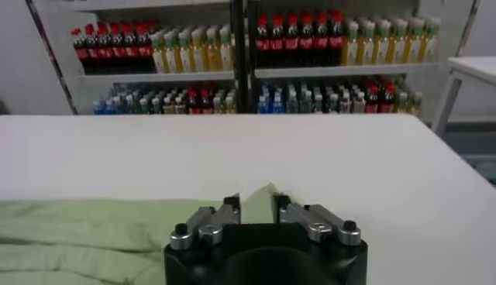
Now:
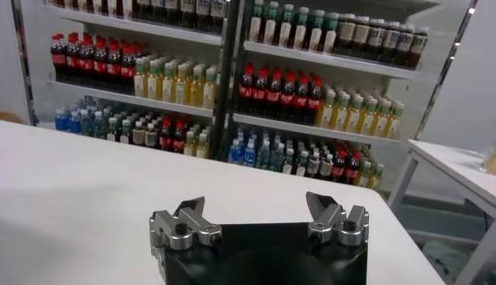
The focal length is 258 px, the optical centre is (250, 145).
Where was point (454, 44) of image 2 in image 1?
out of view
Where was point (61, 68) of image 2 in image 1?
[87, 62]
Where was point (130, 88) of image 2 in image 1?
[152, 67]
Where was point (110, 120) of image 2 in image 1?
[141, 102]
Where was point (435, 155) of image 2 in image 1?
[481, 68]
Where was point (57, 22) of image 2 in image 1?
[72, 17]
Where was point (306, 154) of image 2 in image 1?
[336, 97]
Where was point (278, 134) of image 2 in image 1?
[304, 82]
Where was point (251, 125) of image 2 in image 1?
[275, 79]
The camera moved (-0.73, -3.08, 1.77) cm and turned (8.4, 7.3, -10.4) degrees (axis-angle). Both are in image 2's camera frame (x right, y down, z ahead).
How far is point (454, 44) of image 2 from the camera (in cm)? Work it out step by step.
Match in image 1: out of view, so can't triangulate
Estimated depth ≈ 109.6 cm
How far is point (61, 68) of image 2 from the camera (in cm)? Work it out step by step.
Match in image 1: (87, 62)
Lens distortion: small
Without the rotation = (87, 62) rotated by (-8.4, -7.3, 10.4) degrees = (62, 65)
Shift in y = 65 - 68 = -3 px, too small to triangulate
Estimated depth ≈ 133.9 cm
